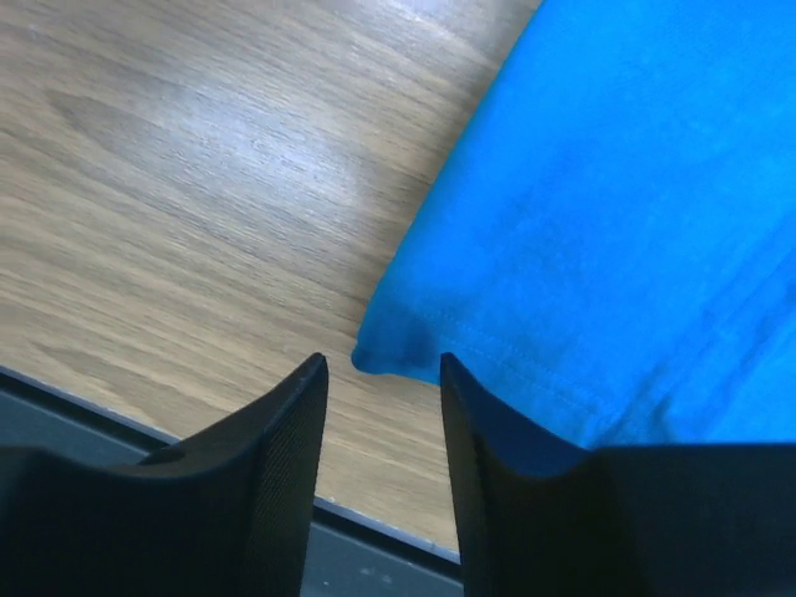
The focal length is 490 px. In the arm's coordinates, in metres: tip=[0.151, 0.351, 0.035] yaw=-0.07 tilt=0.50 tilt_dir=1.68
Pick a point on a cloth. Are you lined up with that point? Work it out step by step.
Cloth: pixel (595, 251)
Where the gripper would land: (387, 344)
Error right in the image ≈ 0.063 m
Error up in the image ≈ 0.032 m
Image right, in the arm's axes = (cos(yaw), sin(yaw)) = (cos(-0.07), sin(-0.07)) = (0.998, -0.070)
Image up, in the arm's axes = (-sin(yaw), cos(yaw)) = (0.070, 0.998)
Move = error right * image right + error up * image up = 0.063 * (0.998, -0.070) + 0.032 * (0.070, 0.998) = (0.065, 0.028) m
Target = tip + move = (0.151, 0.351) + (0.065, 0.028) = (0.216, 0.379) m
Length of the move = sqrt(0.065^2 + 0.028^2) = 0.071 m
Lined up (within 0.02 m)? 0.071 >= 0.02, so no
